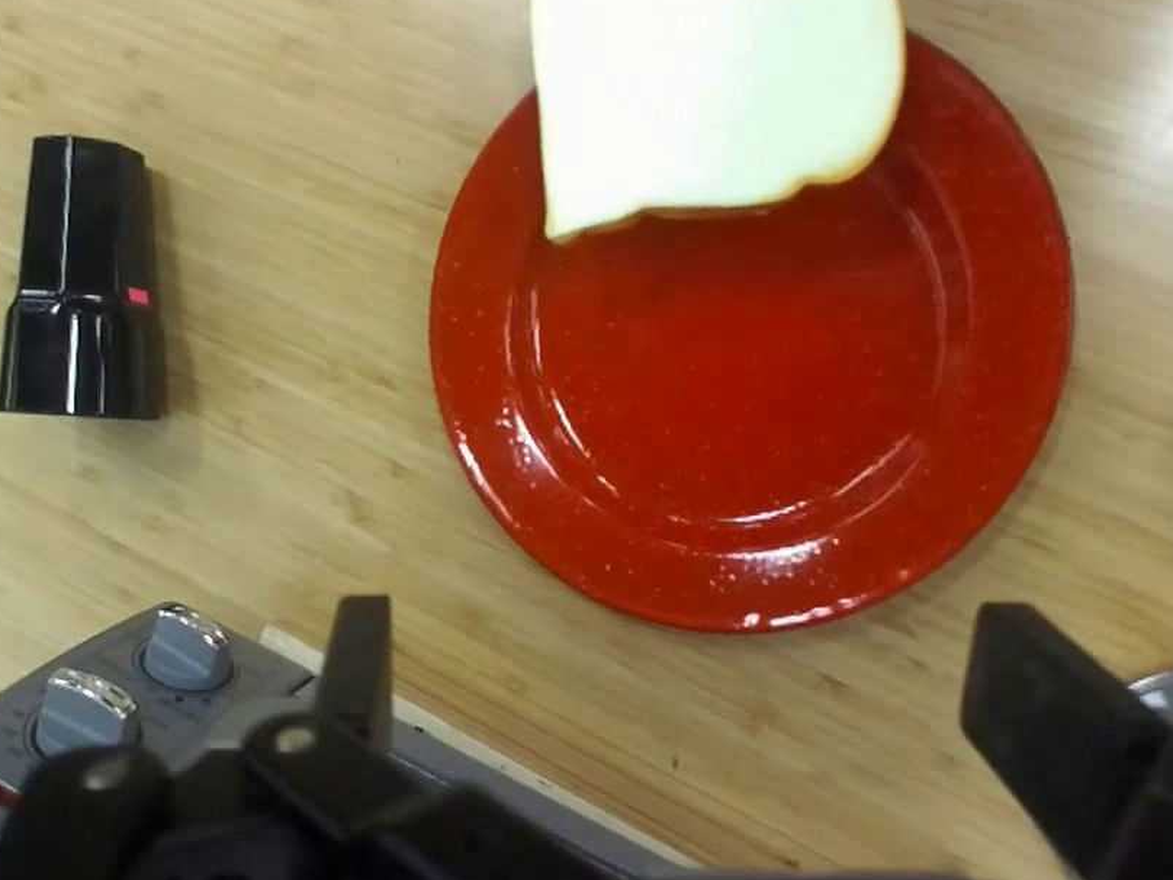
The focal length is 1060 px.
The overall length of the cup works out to 5 in.
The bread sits 15 in from the camera.
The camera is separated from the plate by 18 in.
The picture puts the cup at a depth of 20 in.
